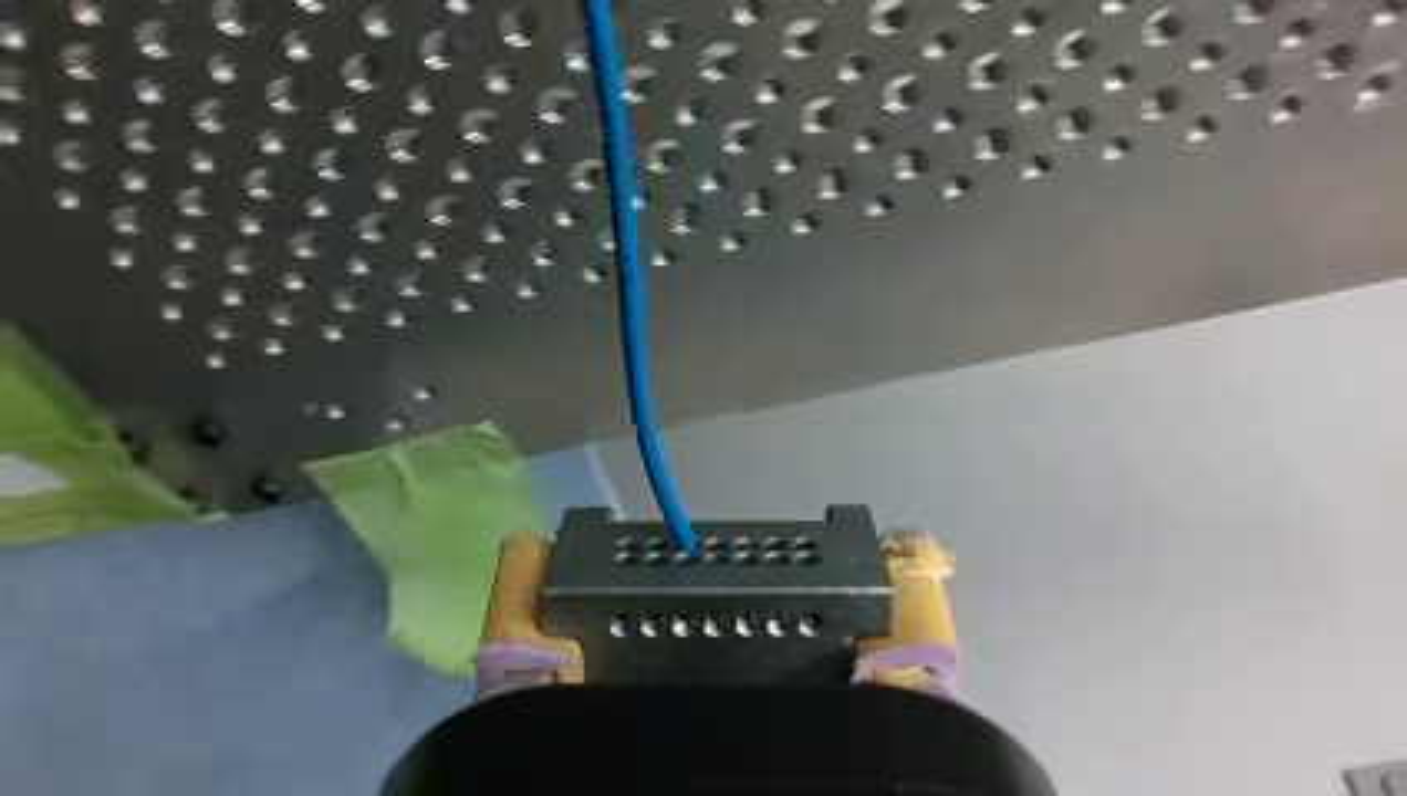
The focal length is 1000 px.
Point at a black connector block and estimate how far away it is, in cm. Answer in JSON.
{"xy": [715, 608], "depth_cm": 11.4}
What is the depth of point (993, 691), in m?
0.488
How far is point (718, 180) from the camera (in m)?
0.260
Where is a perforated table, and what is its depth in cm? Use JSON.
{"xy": [993, 200], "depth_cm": 26.4}
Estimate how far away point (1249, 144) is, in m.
0.253
